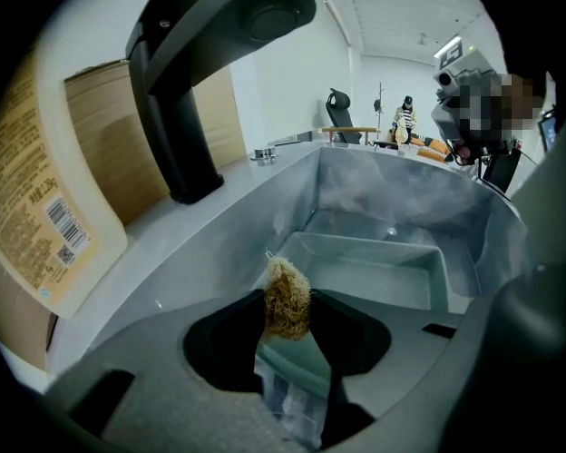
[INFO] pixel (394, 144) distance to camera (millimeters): 1022
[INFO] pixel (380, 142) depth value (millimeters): 1100
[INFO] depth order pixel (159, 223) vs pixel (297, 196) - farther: pixel (297, 196)
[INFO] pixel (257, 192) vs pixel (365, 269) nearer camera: pixel (257, 192)
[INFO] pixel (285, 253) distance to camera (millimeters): 197
